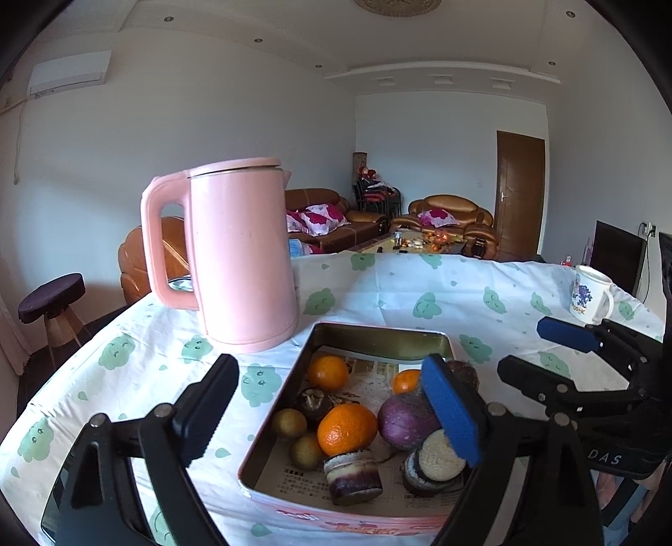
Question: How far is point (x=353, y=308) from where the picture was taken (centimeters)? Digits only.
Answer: 40

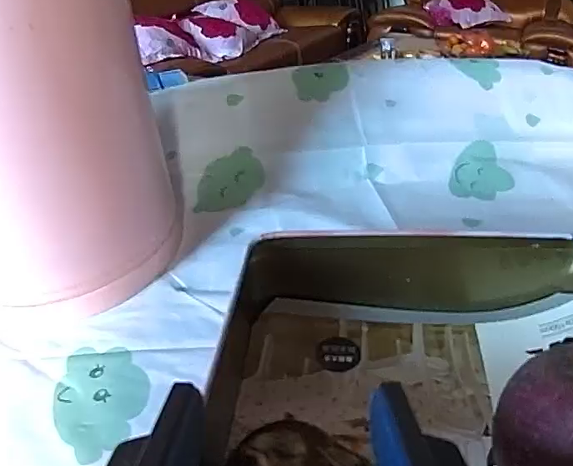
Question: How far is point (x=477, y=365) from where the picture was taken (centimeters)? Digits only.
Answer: 20

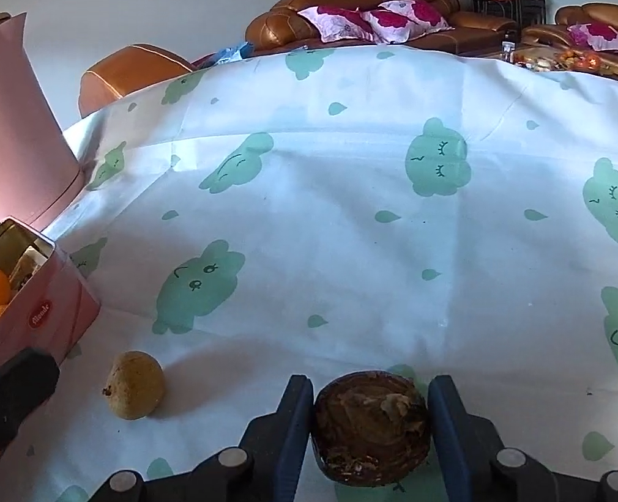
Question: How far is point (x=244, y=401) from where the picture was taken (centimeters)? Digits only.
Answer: 14

